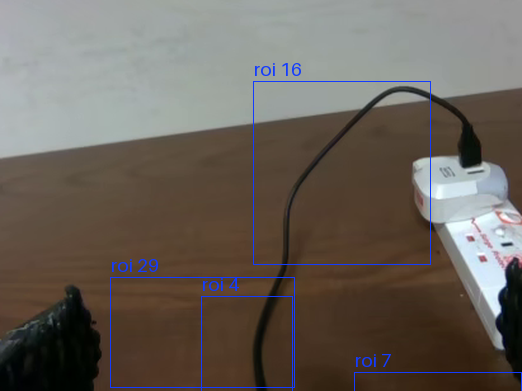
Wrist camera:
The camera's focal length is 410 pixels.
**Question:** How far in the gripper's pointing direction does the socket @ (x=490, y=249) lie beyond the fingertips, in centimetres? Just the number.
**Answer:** 18

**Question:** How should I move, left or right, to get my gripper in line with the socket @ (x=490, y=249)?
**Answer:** right

